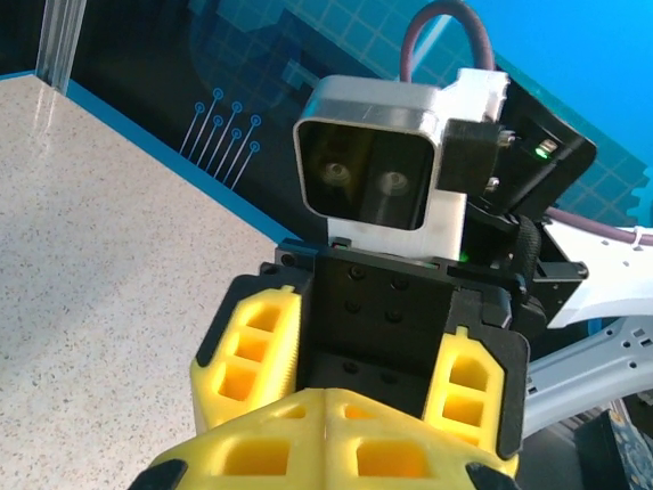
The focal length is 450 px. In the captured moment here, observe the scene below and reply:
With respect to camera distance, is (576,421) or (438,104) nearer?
(438,104)

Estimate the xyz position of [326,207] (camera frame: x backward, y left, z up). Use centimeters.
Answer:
(-15.8, 0.0, 1.3)

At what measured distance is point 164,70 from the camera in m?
0.717

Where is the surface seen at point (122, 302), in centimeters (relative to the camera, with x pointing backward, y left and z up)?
(-50.4, 23.5, -6.6)

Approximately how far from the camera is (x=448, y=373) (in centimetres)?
12.9

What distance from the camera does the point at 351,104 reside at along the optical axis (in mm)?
128

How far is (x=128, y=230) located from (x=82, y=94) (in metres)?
0.335

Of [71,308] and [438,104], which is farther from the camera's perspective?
[71,308]

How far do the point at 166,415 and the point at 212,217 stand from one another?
33.5 cm

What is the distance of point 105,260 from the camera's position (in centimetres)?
53.2

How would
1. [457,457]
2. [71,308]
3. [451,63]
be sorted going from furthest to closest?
[451,63]
[71,308]
[457,457]

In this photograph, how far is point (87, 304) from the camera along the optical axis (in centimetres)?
47.9

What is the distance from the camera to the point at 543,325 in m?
0.260

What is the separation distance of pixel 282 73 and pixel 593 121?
1.433 ft

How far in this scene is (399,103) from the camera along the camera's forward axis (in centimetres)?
12.6

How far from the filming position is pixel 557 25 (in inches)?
21.54

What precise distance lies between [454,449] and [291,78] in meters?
0.668

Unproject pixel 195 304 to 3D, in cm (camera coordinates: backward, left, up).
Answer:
(-55.8, 16.6, -7.6)

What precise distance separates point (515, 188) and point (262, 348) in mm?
141

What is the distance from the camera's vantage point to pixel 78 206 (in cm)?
56.7

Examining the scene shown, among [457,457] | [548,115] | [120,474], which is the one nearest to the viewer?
[457,457]

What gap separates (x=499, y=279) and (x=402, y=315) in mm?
38

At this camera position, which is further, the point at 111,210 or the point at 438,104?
the point at 111,210
